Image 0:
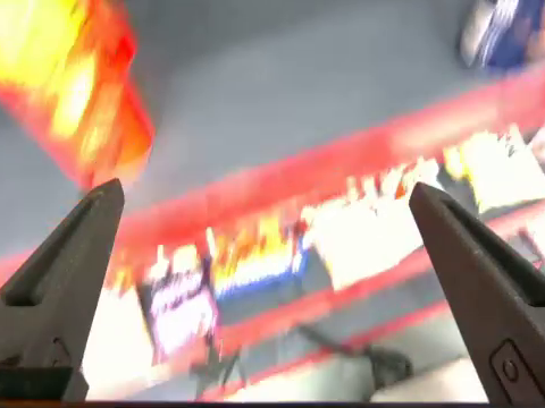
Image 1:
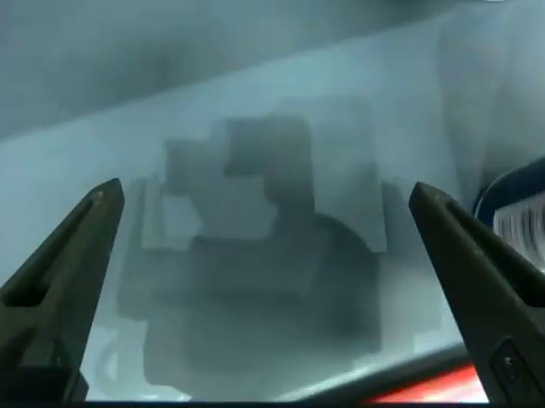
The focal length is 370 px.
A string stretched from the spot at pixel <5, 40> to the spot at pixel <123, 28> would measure 6.1 cm.
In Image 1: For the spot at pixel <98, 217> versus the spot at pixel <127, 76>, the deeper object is the spot at pixel <127, 76>.
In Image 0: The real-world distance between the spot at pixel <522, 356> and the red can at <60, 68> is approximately 23.8 cm.
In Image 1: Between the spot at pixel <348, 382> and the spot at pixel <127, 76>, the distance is 16.4 cm.
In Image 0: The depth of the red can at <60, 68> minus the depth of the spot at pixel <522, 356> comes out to 12.5 cm.
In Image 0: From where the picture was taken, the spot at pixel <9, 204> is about 27.4 cm away.
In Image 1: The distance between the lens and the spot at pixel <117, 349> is 13.5 cm.
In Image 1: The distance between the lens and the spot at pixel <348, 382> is 13.6 cm.
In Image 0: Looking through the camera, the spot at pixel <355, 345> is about 100.3 cm away.
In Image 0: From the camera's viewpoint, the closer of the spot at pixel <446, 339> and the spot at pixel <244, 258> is the spot at pixel <244, 258>.
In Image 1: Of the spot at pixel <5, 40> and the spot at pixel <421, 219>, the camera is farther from the spot at pixel <5, 40>.
